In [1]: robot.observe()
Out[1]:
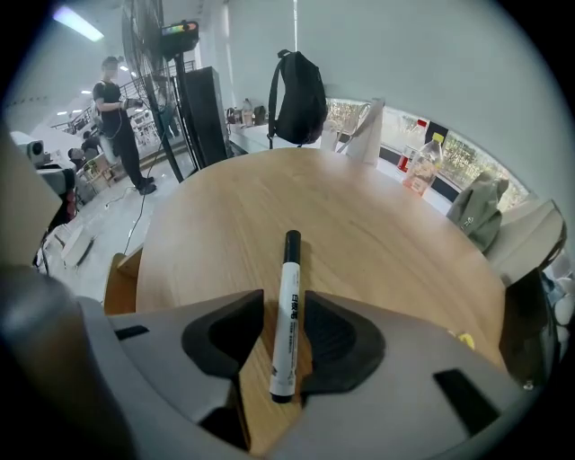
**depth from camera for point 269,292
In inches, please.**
4.5 inches

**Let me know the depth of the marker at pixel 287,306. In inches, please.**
3.8 inches

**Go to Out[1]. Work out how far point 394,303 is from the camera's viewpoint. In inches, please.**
3.9 inches

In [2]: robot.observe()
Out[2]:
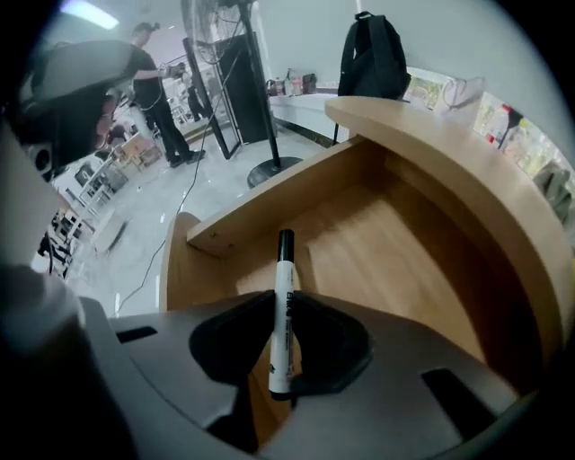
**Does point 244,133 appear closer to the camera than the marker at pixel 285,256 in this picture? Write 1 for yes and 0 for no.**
0

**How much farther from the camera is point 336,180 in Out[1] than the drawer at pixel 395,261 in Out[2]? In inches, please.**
5.3 inches

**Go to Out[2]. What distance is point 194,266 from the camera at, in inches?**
5.2 inches

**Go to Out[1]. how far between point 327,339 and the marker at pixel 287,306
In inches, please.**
1.6 inches

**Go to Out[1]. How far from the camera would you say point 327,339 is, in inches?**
2.5 inches

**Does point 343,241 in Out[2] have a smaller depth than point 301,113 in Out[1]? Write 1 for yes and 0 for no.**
1

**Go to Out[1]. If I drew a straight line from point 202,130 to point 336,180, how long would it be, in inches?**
62.2 inches

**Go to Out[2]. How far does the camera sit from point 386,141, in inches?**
2.8 inches

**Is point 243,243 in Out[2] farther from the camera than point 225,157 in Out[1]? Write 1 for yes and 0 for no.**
0

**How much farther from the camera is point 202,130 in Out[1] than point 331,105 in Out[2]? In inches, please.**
39.5 inches

